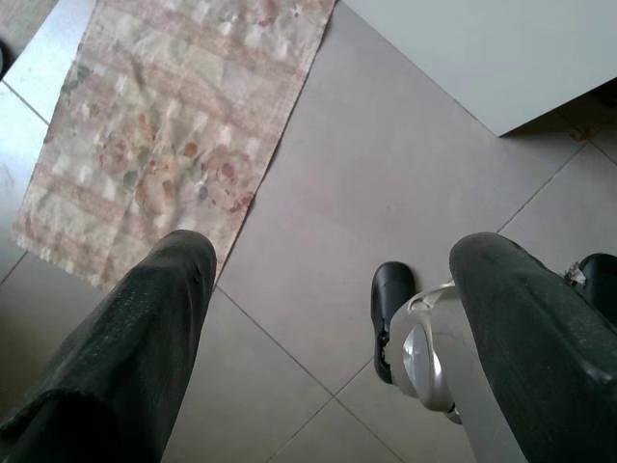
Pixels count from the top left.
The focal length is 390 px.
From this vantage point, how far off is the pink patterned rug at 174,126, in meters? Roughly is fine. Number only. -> 0.65
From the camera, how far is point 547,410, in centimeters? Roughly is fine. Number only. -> 7
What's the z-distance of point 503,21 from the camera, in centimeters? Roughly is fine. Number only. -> 38
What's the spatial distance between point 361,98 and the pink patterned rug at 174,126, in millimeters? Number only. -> 311
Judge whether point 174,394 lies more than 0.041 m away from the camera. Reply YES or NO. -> YES
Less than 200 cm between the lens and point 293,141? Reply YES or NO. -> YES
